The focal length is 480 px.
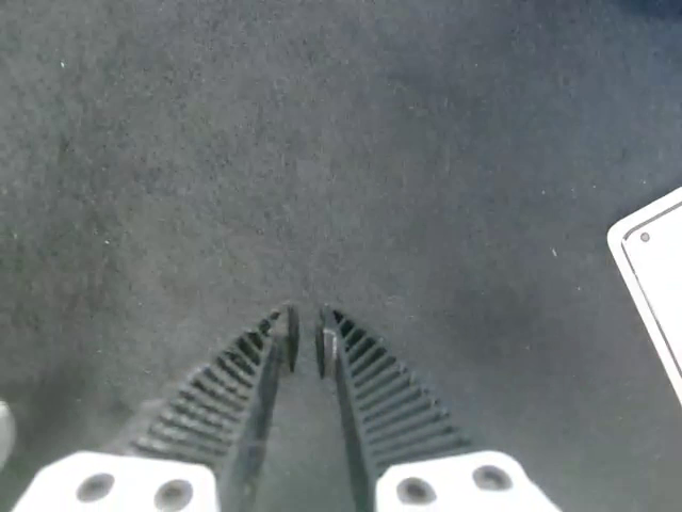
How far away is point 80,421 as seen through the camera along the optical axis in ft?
0.732

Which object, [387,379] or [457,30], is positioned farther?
[457,30]

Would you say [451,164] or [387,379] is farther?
[451,164]

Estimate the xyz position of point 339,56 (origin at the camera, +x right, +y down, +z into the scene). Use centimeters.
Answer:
(0.2, -8.2, 20.4)

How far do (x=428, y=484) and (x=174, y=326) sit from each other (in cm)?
16.7

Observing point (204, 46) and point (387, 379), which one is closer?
point (387, 379)

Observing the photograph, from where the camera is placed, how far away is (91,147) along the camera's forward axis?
0.207 m

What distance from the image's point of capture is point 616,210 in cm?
21.2

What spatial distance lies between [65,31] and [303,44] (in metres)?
0.099

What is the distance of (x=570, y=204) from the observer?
21.2 cm

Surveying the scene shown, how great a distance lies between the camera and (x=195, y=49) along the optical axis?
20.4cm

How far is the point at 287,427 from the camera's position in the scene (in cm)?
22.1

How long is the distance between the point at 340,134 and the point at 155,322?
0.384ft

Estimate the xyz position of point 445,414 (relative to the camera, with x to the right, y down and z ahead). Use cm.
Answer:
(2.1, 3.1, 9.3)

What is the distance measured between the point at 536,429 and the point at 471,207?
0.349 feet

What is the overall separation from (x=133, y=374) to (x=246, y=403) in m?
0.149

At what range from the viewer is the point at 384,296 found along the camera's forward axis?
21.6cm

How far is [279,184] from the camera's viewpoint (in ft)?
0.691

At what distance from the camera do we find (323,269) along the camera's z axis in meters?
0.215

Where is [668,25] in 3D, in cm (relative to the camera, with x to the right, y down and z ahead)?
(14.1, -9.5, 20.3)

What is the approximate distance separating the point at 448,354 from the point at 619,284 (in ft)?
0.268
